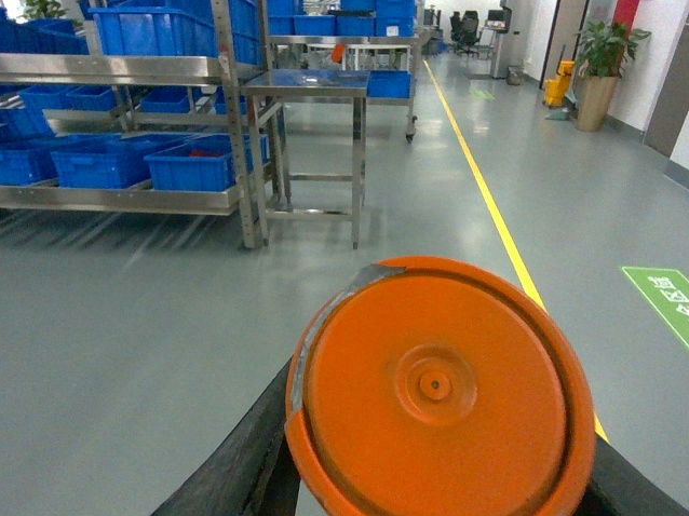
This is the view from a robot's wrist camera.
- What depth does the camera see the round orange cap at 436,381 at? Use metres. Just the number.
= 0.066
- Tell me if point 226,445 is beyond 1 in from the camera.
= Yes
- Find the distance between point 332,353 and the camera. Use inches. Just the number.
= 2.7
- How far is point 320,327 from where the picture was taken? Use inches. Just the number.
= 2.7
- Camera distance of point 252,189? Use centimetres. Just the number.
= 232.0
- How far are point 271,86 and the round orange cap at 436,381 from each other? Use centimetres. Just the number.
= 200.2
